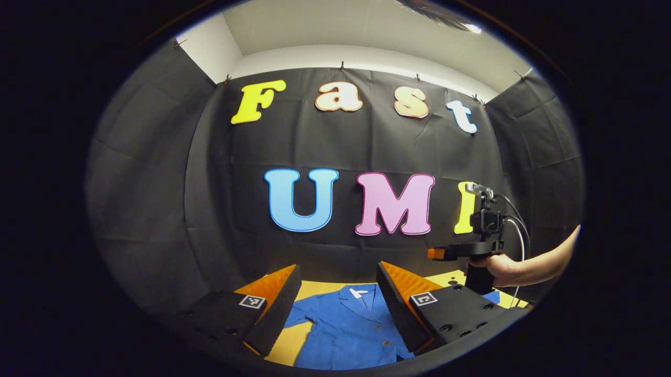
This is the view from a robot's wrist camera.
What's the depth of pixel <308, 73> in this frame (meters)?
Answer: 0.694
What distance separates pixel <345, 95> from the camera (meters)?
Answer: 0.672
Let me know the depth of pixel <301, 159>. In meters, please.
Answer: 0.700
Distance of pixel <220, 142> from the lens (meters)?
Answer: 0.711
Pixel <333, 248> is how far from the camera (meters)?
Answer: 0.703
From this vantage point, how far off is pixel <420, 153> (meters)?
Answer: 0.683
What's the range from the camera to pixel <451, 170> (meters)?
Answer: 0.663
